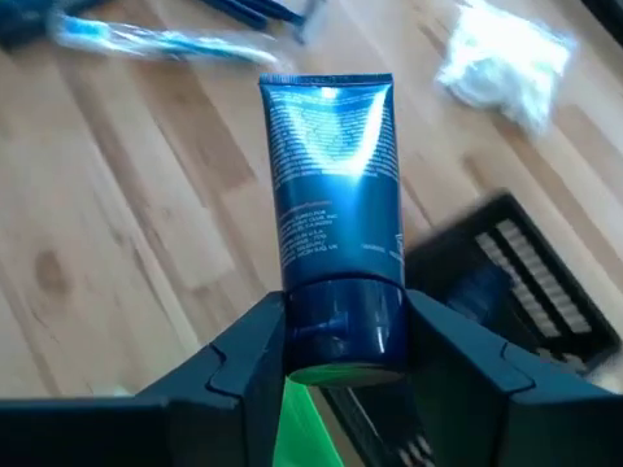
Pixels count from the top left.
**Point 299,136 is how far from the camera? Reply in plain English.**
The camera is 11.8cm from point 299,136.

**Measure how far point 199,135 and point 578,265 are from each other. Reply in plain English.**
About 28.8cm, straight-line.

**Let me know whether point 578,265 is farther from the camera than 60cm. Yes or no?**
No

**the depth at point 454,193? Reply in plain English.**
I'd say 30.5cm.

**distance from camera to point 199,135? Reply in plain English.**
It's roughly 30.6cm from the lens.

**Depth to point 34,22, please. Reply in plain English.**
Approximately 30.4cm.

